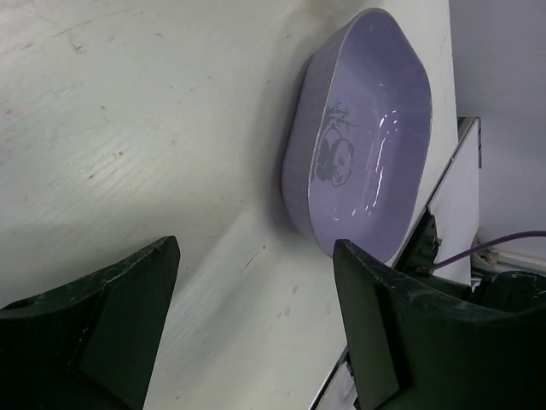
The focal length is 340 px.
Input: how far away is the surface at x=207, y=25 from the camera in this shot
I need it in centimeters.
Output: 14.5cm.
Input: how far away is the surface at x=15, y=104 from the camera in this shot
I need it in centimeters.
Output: 10.2cm.
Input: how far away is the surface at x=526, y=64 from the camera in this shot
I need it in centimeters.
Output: 39.4cm.
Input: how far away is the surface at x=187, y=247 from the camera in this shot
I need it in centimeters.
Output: 15.7cm.
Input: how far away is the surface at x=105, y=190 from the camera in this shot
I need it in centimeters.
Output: 12.6cm.
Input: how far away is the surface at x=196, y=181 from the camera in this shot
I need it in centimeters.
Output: 15.5cm.
